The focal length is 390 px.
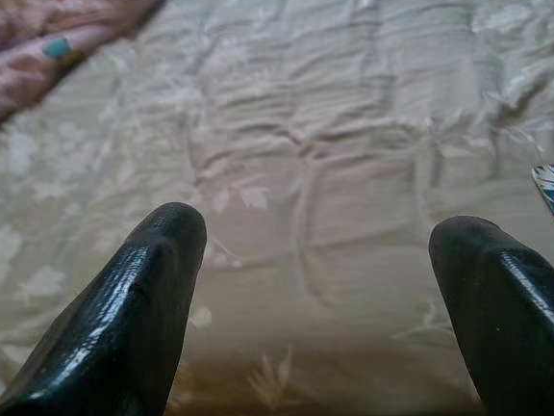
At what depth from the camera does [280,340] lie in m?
0.371

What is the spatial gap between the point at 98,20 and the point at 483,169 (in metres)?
0.712

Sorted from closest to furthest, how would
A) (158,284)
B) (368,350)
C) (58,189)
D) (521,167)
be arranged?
(158,284) → (368,350) → (521,167) → (58,189)

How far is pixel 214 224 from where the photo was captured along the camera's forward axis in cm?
45.5

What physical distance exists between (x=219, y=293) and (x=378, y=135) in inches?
10.47

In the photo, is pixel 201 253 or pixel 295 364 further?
pixel 295 364

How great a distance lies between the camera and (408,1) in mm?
613

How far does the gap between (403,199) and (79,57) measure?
64.2 cm

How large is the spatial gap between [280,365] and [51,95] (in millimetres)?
613

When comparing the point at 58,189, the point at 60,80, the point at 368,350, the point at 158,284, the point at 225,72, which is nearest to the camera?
the point at 158,284

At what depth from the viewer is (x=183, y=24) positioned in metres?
0.724

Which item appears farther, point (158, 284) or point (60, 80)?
point (60, 80)

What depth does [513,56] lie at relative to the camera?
0.497 meters

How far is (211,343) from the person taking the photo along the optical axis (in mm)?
383

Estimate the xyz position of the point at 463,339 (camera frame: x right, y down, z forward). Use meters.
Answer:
(0.043, 0.030, 0.087)

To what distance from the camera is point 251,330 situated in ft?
1.245

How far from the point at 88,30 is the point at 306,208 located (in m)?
0.577

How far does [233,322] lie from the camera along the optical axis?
0.387 m

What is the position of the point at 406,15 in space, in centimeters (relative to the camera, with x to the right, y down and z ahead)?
(20.2, -30.1, 59.5)

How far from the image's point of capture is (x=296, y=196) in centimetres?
45.1

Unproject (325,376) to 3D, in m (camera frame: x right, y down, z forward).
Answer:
(0.045, 0.157, 0.358)

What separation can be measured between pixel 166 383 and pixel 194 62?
0.651 meters

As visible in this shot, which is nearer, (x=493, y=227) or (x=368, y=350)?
(x=493, y=227)
